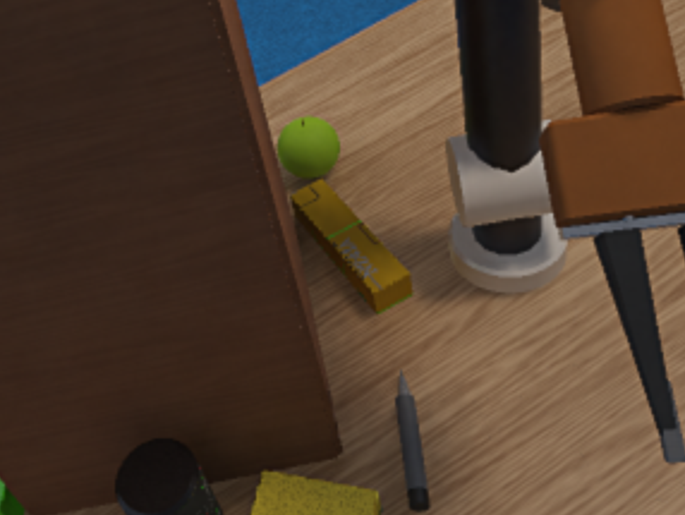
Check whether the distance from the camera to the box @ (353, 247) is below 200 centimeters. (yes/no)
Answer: yes
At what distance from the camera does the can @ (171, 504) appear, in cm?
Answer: 71.5
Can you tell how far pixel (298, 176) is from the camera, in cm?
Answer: 107.6
